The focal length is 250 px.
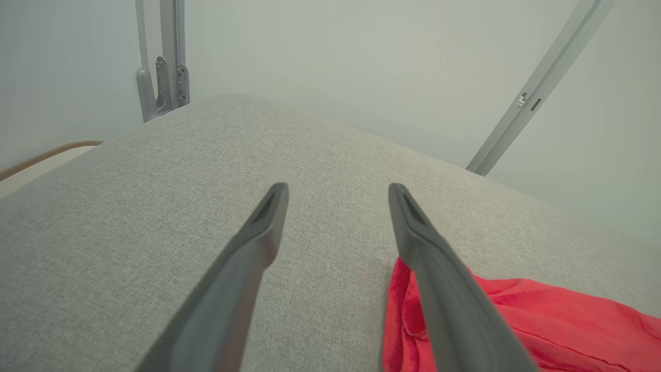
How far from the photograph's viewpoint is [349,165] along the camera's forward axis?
0.35 meters

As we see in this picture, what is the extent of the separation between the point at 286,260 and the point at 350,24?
0.64m

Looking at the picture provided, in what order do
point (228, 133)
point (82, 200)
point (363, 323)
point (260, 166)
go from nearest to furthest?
point (363, 323)
point (82, 200)
point (260, 166)
point (228, 133)

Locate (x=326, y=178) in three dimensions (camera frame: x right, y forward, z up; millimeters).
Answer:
(-8, 312, -2)

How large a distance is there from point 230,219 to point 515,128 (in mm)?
781

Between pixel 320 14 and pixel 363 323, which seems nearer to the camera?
pixel 363 323

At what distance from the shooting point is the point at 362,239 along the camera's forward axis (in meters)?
0.25

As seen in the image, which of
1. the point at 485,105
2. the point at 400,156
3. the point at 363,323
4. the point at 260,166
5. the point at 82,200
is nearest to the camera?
the point at 363,323

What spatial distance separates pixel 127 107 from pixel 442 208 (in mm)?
816

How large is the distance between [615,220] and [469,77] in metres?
0.68

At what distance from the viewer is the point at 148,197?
0.23 metres

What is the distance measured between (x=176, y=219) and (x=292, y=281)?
11.7 centimetres

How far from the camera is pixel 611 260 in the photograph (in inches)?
13.89

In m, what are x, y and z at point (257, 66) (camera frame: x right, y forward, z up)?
(-0.226, 0.752, 0.331)

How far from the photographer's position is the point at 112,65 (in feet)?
1.91

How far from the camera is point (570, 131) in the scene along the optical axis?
0.67 m

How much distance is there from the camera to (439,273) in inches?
2.65

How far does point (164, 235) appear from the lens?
0.21 m

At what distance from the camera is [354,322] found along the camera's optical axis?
0.19 metres

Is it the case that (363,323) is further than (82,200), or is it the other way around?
(82,200)

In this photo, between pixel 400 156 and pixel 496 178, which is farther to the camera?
pixel 496 178

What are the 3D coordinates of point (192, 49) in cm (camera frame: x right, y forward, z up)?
(-43.5, 76.8, 39.5)

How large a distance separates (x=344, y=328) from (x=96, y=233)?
0.21 meters
